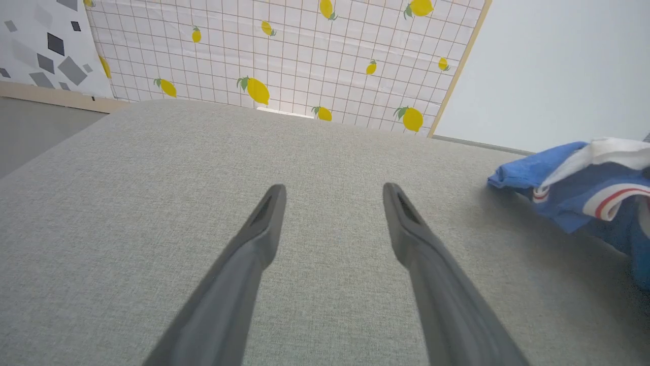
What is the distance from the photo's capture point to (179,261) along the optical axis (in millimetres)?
188

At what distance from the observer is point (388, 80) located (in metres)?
0.787

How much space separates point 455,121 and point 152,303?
3.447 ft

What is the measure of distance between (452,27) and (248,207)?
76.9 centimetres

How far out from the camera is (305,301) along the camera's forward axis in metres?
0.177

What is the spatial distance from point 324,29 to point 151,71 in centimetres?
58.3

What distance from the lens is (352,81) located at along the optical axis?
0.798m

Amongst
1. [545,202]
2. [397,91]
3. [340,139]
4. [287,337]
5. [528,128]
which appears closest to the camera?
[287,337]

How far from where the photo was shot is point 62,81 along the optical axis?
837 mm

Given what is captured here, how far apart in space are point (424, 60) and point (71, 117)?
1222mm

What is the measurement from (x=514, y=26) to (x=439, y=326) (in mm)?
1024

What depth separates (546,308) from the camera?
7.59 inches

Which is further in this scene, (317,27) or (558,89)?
(558,89)

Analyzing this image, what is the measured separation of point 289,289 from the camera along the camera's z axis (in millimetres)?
181

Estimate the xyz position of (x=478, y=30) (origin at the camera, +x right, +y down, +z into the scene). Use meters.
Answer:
(0.439, -0.405, 0.692)

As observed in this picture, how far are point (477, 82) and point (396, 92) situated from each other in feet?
1.033

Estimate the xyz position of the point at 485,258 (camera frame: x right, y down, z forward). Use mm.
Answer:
(149, 78, 225)

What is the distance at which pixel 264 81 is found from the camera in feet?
2.670

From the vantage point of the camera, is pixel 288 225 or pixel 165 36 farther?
pixel 165 36

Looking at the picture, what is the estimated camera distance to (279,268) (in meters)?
0.193

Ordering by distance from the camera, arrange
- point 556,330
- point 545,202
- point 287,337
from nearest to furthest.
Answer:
1. point 287,337
2. point 556,330
3. point 545,202

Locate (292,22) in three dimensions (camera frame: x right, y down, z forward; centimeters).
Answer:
(-8.7, -43.1, 71.0)

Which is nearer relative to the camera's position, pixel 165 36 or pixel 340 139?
pixel 340 139
